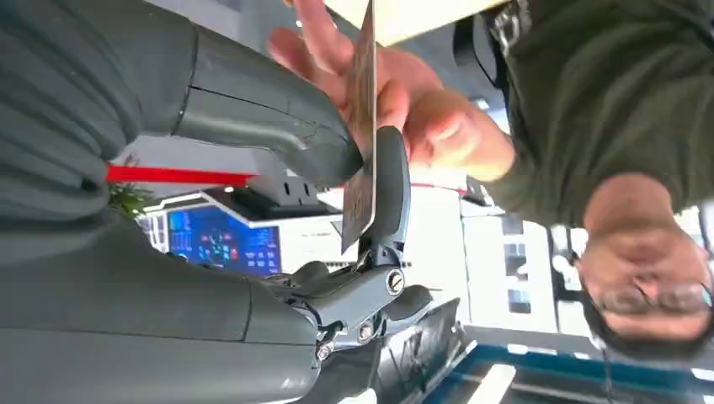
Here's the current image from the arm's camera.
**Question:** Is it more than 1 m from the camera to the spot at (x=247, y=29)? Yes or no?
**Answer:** Yes

